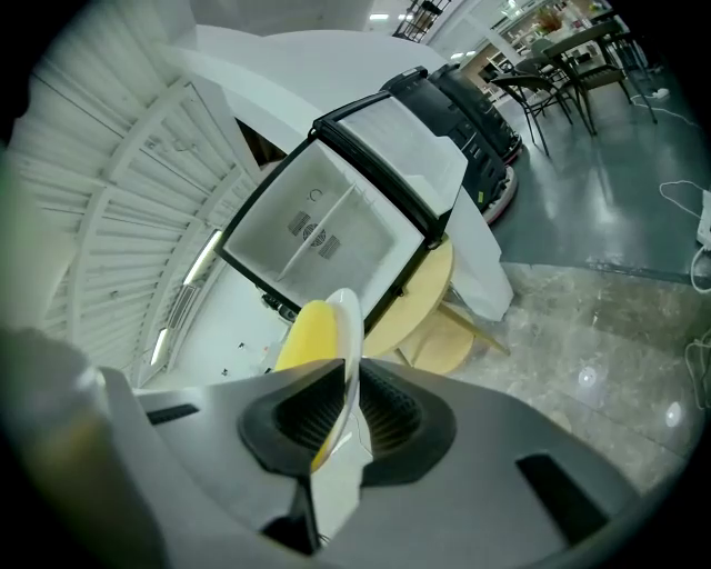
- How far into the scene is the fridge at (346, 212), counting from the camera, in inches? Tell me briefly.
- Measured from the camera, the fridge at (346, 212) is 24.1 in away.
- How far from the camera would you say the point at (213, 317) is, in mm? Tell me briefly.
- The estimated depth of the point at (213, 317) from the camera is 3351 mm.
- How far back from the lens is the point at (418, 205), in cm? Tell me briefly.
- From the viewpoint of this photo, the point at (418, 205) is 40.9 cm away.
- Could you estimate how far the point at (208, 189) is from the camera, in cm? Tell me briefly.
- In camera coordinates, the point at (208, 189) has a depth of 187.1 cm.
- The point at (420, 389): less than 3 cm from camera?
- No
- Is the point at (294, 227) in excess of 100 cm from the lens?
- No
